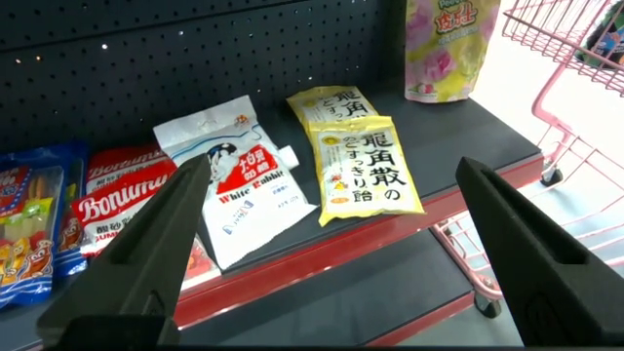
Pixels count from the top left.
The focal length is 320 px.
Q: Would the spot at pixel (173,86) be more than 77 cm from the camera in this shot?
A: Nope.
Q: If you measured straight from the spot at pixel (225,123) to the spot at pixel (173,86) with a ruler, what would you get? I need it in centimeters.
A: 11 cm.
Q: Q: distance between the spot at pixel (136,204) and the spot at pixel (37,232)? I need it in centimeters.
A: 11 cm.
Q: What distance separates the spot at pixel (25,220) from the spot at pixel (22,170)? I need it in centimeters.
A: 9 cm.
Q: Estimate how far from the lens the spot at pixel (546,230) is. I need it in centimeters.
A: 9 cm.
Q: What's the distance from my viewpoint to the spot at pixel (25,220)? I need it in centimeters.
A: 37 cm.
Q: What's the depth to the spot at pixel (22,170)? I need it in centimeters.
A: 42 cm.
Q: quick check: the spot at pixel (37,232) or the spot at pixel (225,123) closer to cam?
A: The spot at pixel (37,232).
